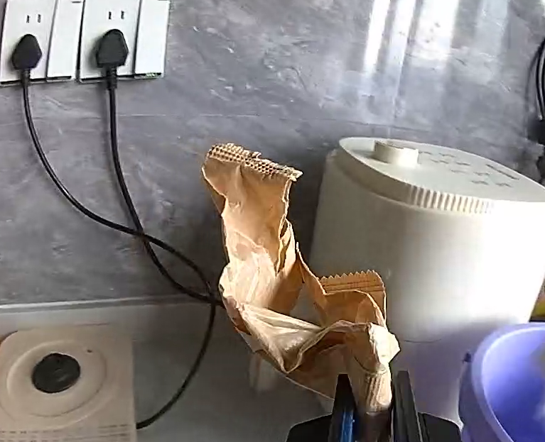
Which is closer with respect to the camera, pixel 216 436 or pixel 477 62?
pixel 216 436

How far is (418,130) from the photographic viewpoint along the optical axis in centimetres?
50.4

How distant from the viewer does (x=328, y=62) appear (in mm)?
450

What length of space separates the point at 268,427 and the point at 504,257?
10.64 inches

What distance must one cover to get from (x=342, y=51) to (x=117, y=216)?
0.979ft

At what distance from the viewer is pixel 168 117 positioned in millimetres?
434

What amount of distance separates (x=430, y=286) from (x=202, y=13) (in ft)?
1.098

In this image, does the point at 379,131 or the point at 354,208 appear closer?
the point at 354,208

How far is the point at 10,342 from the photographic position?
43.3 cm

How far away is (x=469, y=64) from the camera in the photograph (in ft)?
1.578

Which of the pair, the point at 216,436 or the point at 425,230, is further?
the point at 216,436

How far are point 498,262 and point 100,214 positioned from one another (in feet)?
1.291

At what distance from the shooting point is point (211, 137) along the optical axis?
453mm

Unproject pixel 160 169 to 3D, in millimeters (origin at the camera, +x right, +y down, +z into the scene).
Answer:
(-120, -56, 454)

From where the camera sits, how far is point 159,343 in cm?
50.2

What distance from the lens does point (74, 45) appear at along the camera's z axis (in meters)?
0.373

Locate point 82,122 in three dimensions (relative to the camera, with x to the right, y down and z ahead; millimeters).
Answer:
(-198, -104, 413)

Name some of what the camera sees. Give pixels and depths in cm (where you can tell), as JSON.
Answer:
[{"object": "hotplate", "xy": [55, 411], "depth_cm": 35.2}, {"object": "crumpled brown paper bag", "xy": [286, 305]}]
